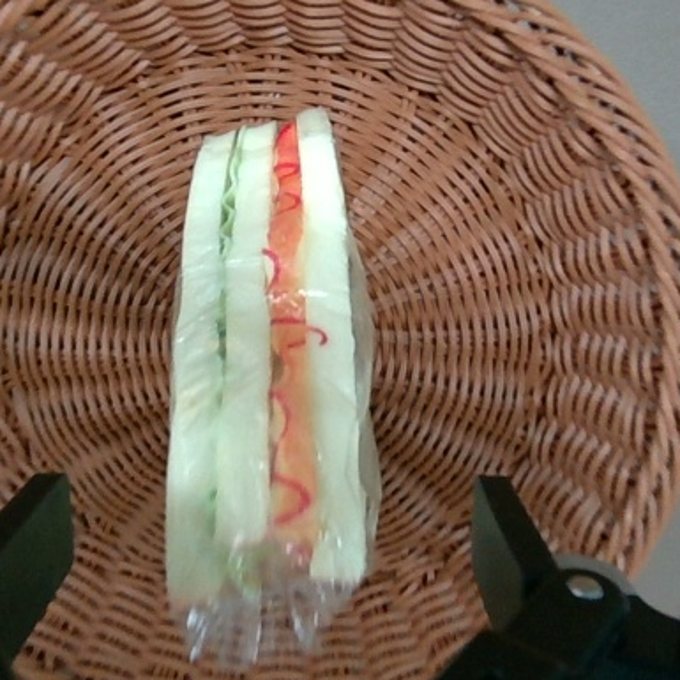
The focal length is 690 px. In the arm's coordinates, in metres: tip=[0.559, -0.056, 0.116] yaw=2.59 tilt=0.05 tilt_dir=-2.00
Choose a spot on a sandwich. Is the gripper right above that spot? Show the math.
Sandwich: pixel (271, 419)
Spot straight below the gripper: (277, 486)
Error right in the picture ≈ -0.001 m
Error up in the picture ≈ 0.016 m
Picture right, in the arm's axes = (cos(yaw), sin(yaw)) = (cos(2.59), sin(2.59)) = (-0.852, 0.524)
Picture up, in the arm's axes = (-sin(yaw), cos(yaw)) = (-0.524, -0.852)
Move = error right × picture right + error up × picture up = -0.001 × (-0.852, 0.524) + 0.016 × (-0.524, -0.852) = (-0.008, -0.014) m
New position = tip + move = (0.559, -0.056) + (-0.008, -0.014) = (0.551, -0.070) m
Length of the move = √((-0.008)² + (-0.014)²) = 0.016 m
Lined up (within 0.02 m)? 0.016 < 0.02, so yes
